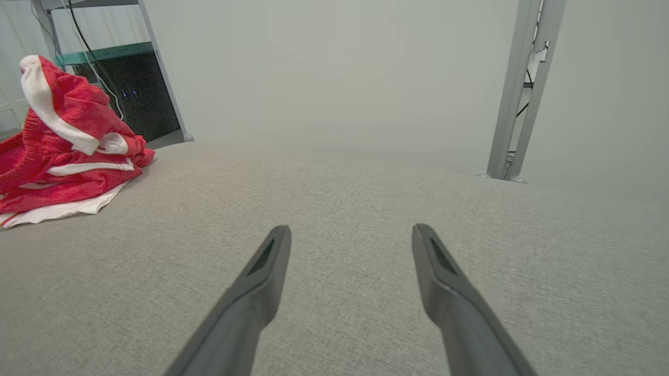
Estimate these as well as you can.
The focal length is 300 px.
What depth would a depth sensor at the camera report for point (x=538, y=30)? 20.2 inches
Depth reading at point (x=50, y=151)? 15.0 inches
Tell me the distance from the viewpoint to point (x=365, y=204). 12.8 inches
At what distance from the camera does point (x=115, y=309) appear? 9.0 inches
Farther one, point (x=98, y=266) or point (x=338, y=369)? point (x=98, y=266)
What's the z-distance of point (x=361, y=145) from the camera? 30.0 inches
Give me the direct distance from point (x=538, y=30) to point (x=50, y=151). 29.9 inches
